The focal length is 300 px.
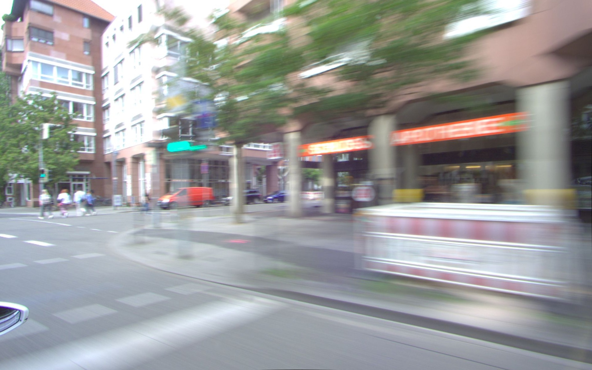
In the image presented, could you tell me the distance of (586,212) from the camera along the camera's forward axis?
33.1ft

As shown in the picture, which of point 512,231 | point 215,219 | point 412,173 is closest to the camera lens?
point 512,231

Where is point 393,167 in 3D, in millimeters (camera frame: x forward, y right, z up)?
(11874, 3804, 864)

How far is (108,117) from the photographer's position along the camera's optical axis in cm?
3632

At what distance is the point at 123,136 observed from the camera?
108 ft

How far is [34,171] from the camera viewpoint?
26.4 meters

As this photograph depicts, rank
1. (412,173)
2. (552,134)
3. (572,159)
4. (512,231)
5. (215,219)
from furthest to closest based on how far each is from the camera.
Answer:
(215,219)
(412,173)
(572,159)
(552,134)
(512,231)

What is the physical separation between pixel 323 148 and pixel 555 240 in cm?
1074

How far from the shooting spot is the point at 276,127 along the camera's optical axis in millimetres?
14814

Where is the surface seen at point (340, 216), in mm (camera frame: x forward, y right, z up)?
(15569, 2265, -1263)

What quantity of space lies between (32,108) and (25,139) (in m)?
3.33

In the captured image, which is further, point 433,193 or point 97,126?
point 97,126

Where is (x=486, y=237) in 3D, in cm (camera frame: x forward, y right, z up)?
(393, 246, -59)

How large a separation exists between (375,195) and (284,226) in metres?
4.56

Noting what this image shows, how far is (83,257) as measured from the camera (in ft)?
23.0

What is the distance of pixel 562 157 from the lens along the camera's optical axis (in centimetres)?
1030

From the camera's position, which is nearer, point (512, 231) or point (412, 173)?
point (512, 231)

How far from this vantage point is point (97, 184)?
36.6m

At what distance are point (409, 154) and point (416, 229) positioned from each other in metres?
10.3

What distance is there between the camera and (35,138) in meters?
27.5

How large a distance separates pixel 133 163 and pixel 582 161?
33.5 meters

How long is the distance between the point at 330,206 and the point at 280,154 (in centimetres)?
413

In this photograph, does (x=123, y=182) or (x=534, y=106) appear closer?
(x=534, y=106)
